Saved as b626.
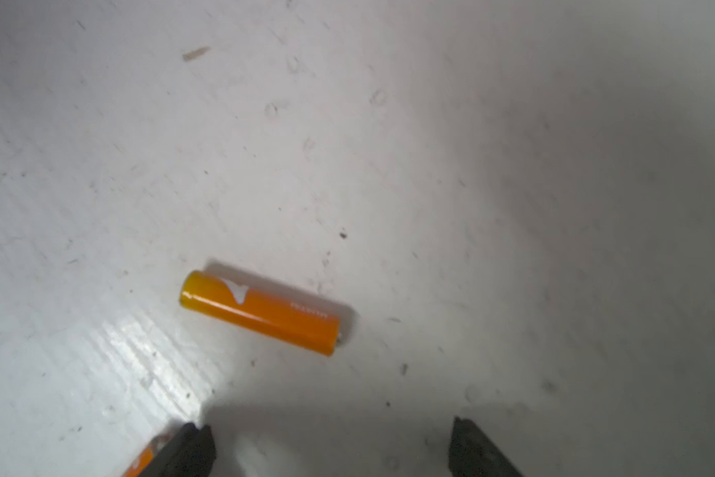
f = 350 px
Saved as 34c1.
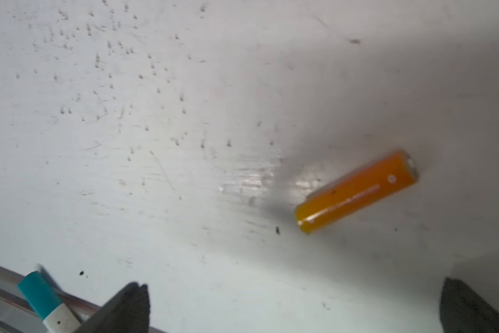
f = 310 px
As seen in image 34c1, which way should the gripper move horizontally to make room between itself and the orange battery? Left
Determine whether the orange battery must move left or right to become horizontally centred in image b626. Right
